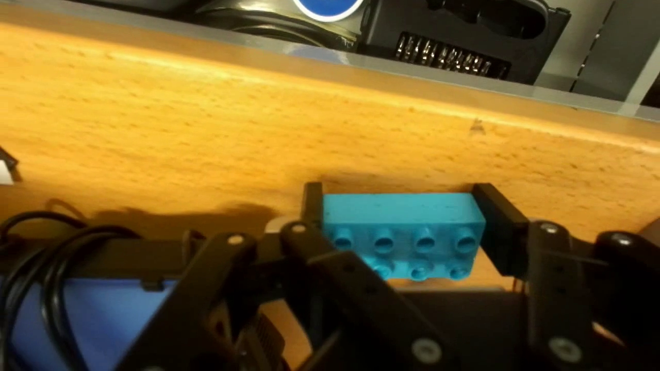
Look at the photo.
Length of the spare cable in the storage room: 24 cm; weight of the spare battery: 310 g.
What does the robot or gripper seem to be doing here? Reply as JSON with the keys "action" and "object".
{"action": "holding between the gripper fingers", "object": "light-blue studded toy brick"}
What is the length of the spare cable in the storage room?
The spare cable in the storage room is 24 cm long.
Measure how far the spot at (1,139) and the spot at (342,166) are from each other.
0.151 m
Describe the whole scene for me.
A black mechanical gripper reaches in from the bottom of the view with a light-blue studded brick between its fingers. Behind it is a yellowish wooden surface, with dark and grey items beyond its edge at the top. Black cables and a blue surface can be seen at the lower left.
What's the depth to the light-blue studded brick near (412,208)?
0.154 m
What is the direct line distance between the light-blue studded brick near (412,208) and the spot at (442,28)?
0.182 m
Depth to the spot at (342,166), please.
0.166 m
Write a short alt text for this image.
A black gripper holds a light-blue toy brick in front of a pale wooden surface.
